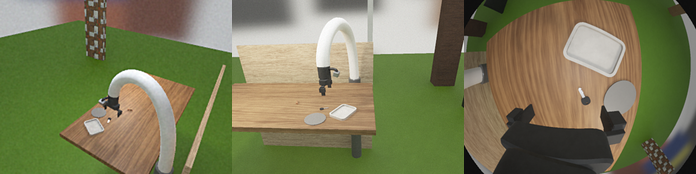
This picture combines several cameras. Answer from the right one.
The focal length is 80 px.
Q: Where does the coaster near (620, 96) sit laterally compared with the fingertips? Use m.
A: Right 0.126 m
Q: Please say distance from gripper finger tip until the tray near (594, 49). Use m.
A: 0.140 m
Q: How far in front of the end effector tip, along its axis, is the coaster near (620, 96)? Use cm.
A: 8.5 cm
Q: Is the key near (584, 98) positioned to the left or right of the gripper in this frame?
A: Right
